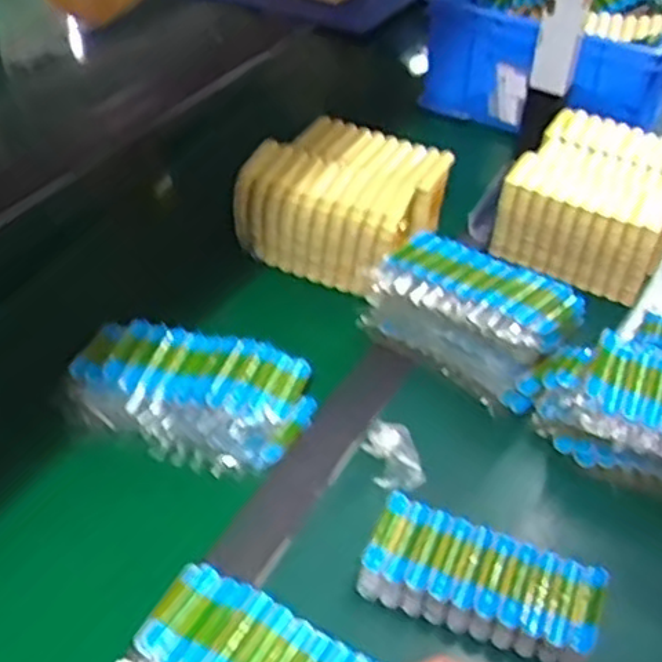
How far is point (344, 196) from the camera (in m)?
0.765
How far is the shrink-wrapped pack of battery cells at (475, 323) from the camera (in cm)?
69.9
